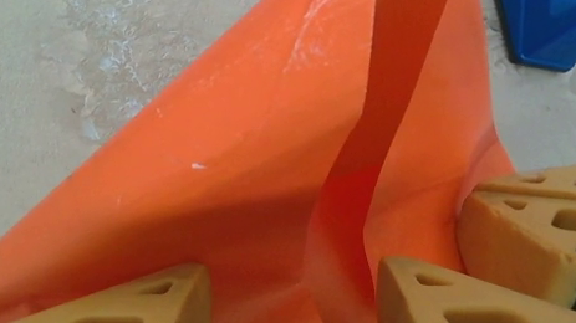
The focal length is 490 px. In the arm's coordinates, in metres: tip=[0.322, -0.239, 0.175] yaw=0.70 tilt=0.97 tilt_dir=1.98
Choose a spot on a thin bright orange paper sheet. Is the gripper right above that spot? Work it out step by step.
Thin bright orange paper sheet: at (320, 147)
Where the gripper would land: (288, 280)
Gap right in the picture ≈ -0.006 m (measured parallel to the ground, though from here the point appears right of the landing spot)
Gap up in the picture ≈ 0.018 m
Picture right, in the arm's axes = (cos(yaw), sin(yaw)) = (cos(0.70), sin(0.70)) = (0.765, 0.644)
Picture up, in the arm's axes = (-sin(yaw), cos(yaw)) = (-0.644, 0.765)
Move = gap right × picture right + gap up × picture up = -0.006 × (0.765, 0.644) + 0.018 × (-0.644, 0.765) = (-0.016, 0.010) m
Goal = tip + move = (0.322, -0.239) + (-0.016, 0.010) = (0.306, -0.229) m
Distance to move = √((-0.016)² + 0.010²) = 0.019 m
Lined up (within 0.02 m)? 0.019 < 0.02, so yes
